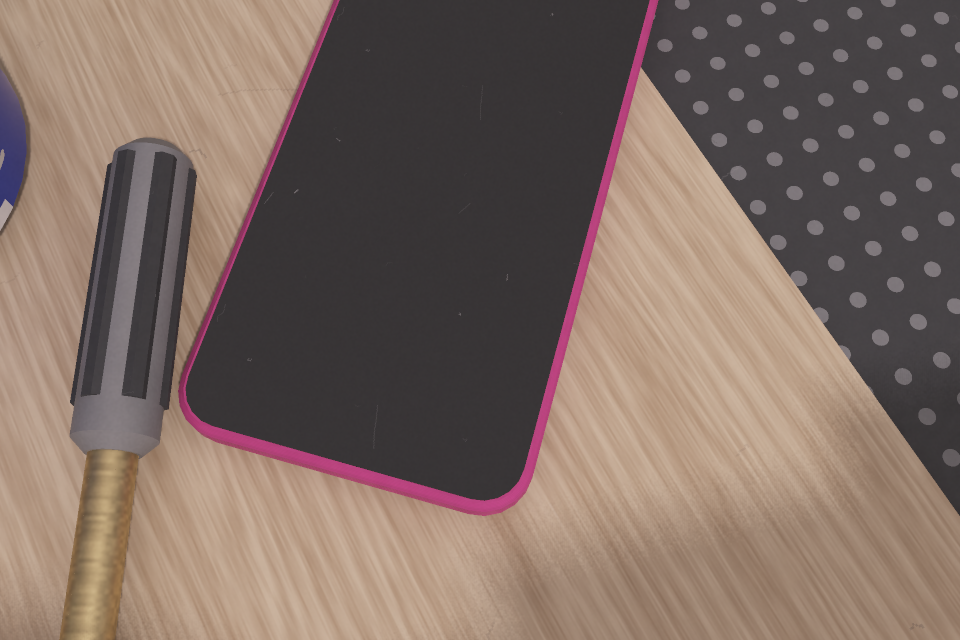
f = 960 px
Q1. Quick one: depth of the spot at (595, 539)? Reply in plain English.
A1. 19.5 centimeters, roughly.

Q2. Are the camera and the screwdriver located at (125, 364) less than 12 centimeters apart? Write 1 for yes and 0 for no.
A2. 0

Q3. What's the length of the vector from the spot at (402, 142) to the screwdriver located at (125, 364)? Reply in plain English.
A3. It's about 7.7 centimeters.

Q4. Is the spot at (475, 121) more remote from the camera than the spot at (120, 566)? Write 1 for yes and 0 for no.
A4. 1

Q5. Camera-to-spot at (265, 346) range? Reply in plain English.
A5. The camera is 20.0 centimeters from the spot at (265, 346).

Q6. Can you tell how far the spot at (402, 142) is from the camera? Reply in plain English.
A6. I'd say 21.7 centimeters.

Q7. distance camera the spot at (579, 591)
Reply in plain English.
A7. The spot at (579, 591) sits about 19.1 centimeters away.

